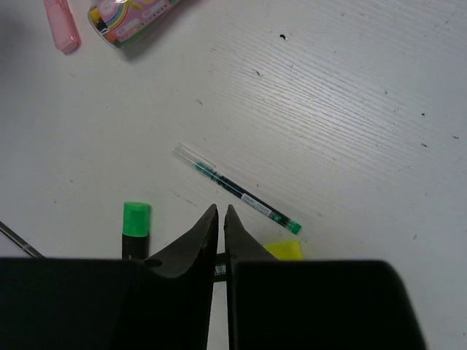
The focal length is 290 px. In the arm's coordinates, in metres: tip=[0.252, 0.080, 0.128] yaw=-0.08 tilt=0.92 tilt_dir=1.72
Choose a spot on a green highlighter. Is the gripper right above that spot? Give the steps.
Green highlighter: at (136, 213)
Where the gripper would land: (263, 198)
Offset right in the image ≈ -0.125 m
Offset up in the image ≈ -0.018 m
Image right, in the arm's axes = (cos(yaw), sin(yaw)) = (cos(-0.08), sin(-0.08)) = (0.997, -0.080)
Image up, in the arm's axes = (-sin(yaw), cos(yaw)) = (0.080, 0.997)
Move = offset right × image right + offset up × image up = -0.125 × (0.997, -0.080) + (-0.018) × (0.080, 0.997) = (-0.126, -0.008) m
New position = tip + move = (0.252, 0.080) + (-0.126, -0.008) = (0.126, 0.072) m
Distance to move = √((-0.126)² + (-0.008)²) = 0.126 m
Lined up (within 0.02 m)? 0.126 ≥ 0.02, so no
